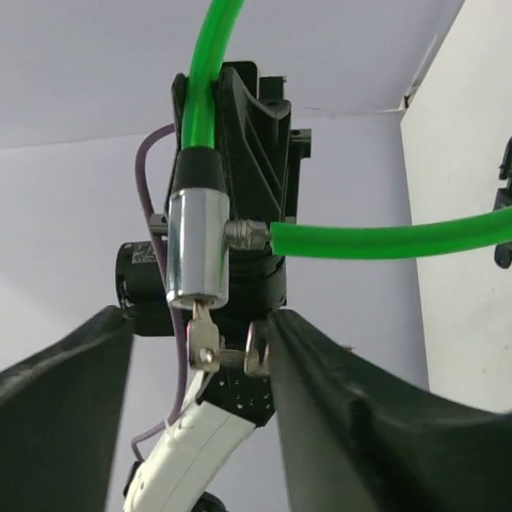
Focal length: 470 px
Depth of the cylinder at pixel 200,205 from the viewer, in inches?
6.4 in or so.
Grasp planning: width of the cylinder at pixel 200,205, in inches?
About 0.8 in, judging by the image.
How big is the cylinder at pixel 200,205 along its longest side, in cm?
4.0 cm or so.
